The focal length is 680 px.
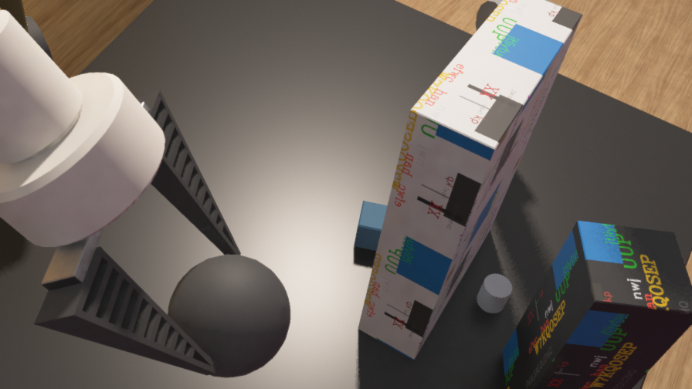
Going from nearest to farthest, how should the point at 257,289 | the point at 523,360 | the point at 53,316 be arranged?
the point at 53,316
the point at 257,289
the point at 523,360

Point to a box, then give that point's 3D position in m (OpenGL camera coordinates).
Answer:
(461, 166), at (0.076, 0.019, -0.449)

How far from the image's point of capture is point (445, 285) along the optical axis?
1.840 feet

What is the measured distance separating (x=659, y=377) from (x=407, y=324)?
1148 millimetres

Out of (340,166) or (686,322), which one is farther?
(340,166)

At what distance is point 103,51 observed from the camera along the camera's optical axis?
2.864 ft

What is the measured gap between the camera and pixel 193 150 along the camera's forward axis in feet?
2.543

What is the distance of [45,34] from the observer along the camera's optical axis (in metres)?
0.752

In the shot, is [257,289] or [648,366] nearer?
[257,289]

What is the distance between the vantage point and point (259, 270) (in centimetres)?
39.2

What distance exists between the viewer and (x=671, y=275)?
1.555ft

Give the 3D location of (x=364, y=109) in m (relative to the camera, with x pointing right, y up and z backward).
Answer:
(0.024, 0.107, -0.855)

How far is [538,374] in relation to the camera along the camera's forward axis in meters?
0.541

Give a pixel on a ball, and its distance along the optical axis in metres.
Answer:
(232, 312), 0.370 metres

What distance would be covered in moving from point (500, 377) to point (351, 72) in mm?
449

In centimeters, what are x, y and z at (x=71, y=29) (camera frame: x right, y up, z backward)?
(-32.0, 19.2, -79.5)

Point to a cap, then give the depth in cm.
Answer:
(494,293), 65.5 cm

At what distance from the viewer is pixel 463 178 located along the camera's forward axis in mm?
454

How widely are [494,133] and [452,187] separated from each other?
50 mm

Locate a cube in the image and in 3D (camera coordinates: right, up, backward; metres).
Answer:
[370,225], at (0.024, -0.031, -0.684)

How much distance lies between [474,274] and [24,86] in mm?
520
